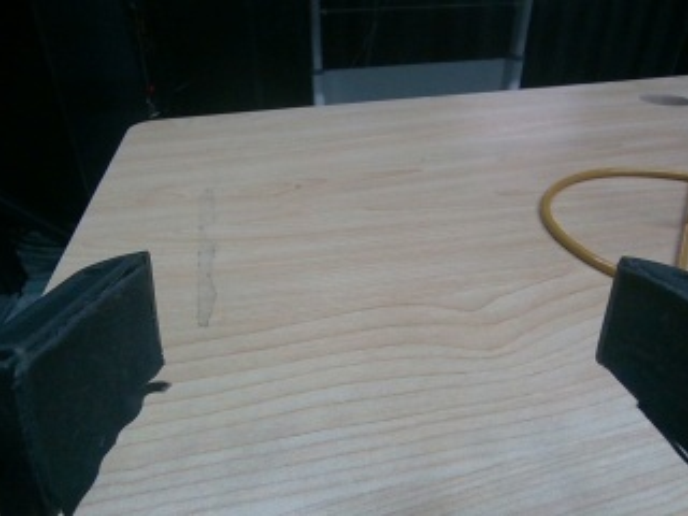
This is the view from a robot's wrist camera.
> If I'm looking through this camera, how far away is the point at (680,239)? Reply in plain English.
The distance from the camera to the point at (680,239) is 0.9 ft.
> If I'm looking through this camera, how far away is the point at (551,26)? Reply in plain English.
The distance from the camera to the point at (551,26) is 7.3 ft.
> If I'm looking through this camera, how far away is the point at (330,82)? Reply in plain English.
The distance from the camera to the point at (330,82) is 5.6 ft.
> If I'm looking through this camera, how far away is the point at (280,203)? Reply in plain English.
The distance from the camera to the point at (280,203) is 1.0 ft.
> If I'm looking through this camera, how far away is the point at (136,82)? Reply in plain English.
The distance from the camera to the point at (136,82) is 4.1 ft.
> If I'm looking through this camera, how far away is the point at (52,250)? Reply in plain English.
The distance from the camera to the point at (52,250) is 4.4 ft.
